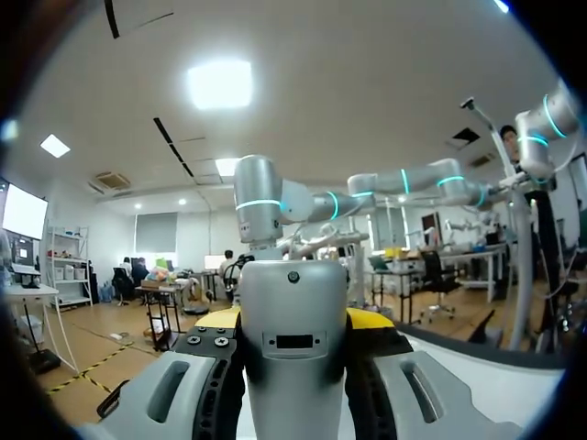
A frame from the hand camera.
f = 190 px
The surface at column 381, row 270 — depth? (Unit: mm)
about 2301 mm
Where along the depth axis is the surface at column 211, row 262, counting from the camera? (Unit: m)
about 4.321 m
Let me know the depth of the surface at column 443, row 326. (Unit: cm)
about 154.8 cm
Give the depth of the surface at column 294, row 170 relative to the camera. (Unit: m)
about 3.613 m
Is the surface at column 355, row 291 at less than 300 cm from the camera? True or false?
true
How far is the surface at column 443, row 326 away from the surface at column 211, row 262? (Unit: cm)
about 468.8 cm
